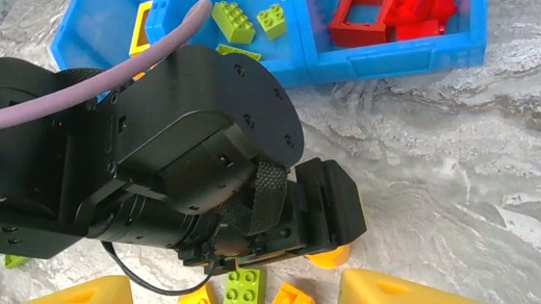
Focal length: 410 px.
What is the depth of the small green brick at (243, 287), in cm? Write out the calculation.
Actual span ≈ 3.4 cm
Opposite edges: (226, 286), (264, 289)
Span in the image = √((264 - 226)² + (289 - 286)²) = 38 px
Depth = focal length × actual span / span in the image = 410 × 3.4 / 38 = 36.7 cm
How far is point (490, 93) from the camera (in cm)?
36.6
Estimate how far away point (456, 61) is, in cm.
35.7
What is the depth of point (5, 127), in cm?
15.9
